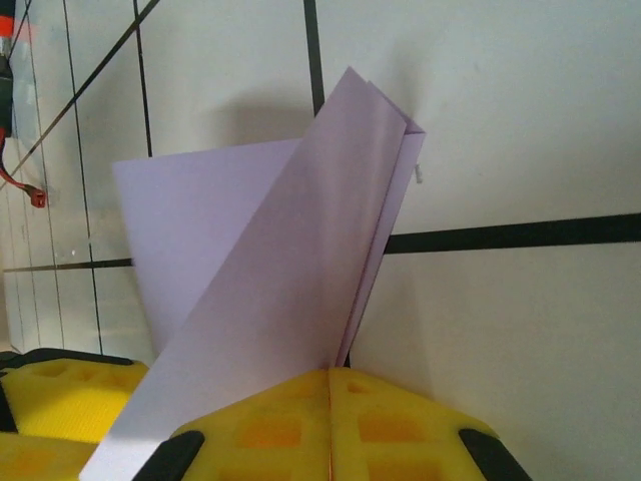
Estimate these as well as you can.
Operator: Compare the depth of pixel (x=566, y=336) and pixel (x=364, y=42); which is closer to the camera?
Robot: pixel (x=566, y=336)
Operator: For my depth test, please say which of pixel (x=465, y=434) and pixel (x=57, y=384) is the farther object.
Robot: pixel (x=57, y=384)
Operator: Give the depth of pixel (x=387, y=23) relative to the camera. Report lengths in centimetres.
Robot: roughly 8.0 cm
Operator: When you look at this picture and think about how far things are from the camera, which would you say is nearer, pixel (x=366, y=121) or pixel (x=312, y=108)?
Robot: pixel (x=366, y=121)
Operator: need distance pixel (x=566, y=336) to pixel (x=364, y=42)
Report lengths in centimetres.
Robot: roughly 6.8 cm
